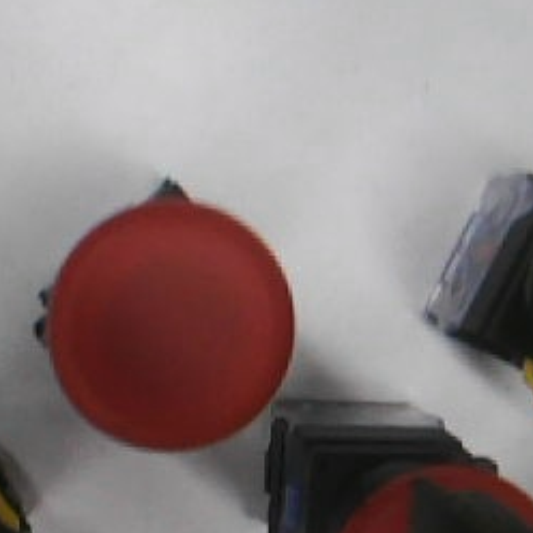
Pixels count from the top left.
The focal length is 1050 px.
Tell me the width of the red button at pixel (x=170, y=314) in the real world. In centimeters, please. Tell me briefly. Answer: The red button at pixel (x=170, y=314) measures 3.8 centimeters across.
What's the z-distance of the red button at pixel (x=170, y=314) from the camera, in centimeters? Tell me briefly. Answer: The estimated depth of the red button at pixel (x=170, y=314) from the camera is 16.0 centimeters.
